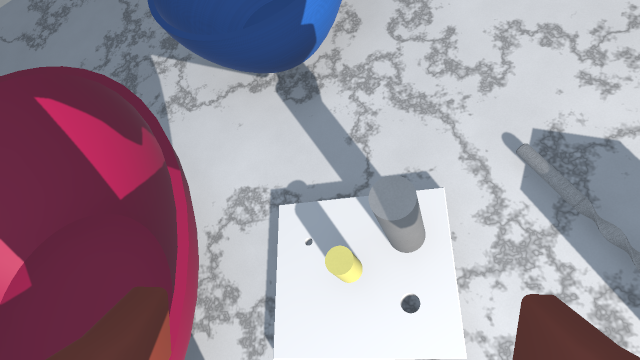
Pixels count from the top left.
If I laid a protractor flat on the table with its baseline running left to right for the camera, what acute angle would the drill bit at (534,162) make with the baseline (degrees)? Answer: 59°
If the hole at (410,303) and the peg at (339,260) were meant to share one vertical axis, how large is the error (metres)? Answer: 0.034 metres
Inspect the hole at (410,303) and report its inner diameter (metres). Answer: 0.009 metres
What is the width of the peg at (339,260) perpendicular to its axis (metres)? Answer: 0.014 metres
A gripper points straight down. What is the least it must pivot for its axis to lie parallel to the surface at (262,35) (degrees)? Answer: 4°
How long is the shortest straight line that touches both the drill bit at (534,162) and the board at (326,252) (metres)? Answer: 0.041 metres
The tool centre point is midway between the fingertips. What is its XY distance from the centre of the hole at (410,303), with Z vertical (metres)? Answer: 0.020 metres
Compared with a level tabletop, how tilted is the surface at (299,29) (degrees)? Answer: 78°
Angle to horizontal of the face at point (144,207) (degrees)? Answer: 47°
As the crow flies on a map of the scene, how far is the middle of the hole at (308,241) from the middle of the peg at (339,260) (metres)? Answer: 0.027 metres
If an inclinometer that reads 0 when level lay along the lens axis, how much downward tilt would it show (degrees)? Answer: 62°
